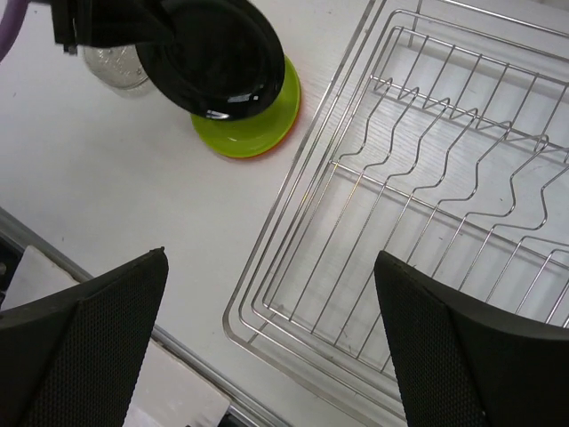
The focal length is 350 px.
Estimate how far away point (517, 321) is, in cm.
7.7
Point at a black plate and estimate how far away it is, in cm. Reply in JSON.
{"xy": [222, 68], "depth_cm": 37.5}
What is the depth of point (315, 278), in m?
0.439
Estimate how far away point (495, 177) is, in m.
0.386
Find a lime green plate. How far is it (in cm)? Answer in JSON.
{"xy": [250, 137], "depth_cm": 45.1}
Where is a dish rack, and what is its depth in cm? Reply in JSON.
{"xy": [431, 157], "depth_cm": 40.5}
